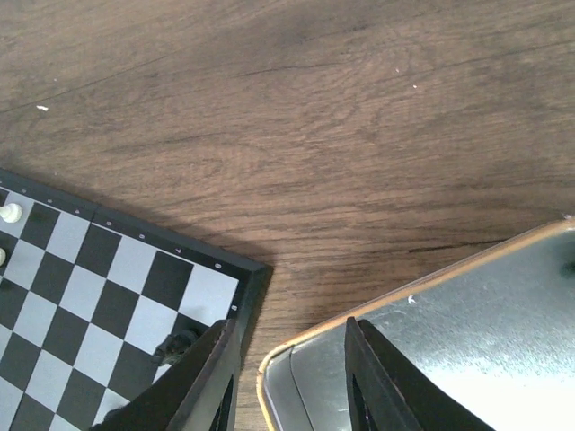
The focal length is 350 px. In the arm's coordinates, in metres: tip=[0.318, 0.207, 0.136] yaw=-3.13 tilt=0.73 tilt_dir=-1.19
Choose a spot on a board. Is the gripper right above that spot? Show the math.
Board: at (99, 283)
Going straight down, the gripper lands at: (335, 326)
Offset right in the image ≈ -0.173 m
Offset up in the image ≈ 0.022 m
Image right, in the arm's axes = (cos(yaw), sin(yaw)) = (cos(-3.13), sin(-3.13)) = (-1.000, -0.012)
Image up, in the arm's axes = (-sin(yaw), cos(yaw)) = (0.012, -1.000)
Move = offset right · image right + offset up · image up = -0.173 · (-1.000, -0.012) + 0.022 · (0.012, -1.000) = (0.173, -0.020) m
Goal = tip + move = (0.318, 0.207) + (0.173, -0.020) = (0.491, 0.187) m
Distance to move = √(0.173² + (-0.020)²) = 0.174 m
Lined up (within 0.02 m)? 0.174 ≥ 0.02, so no
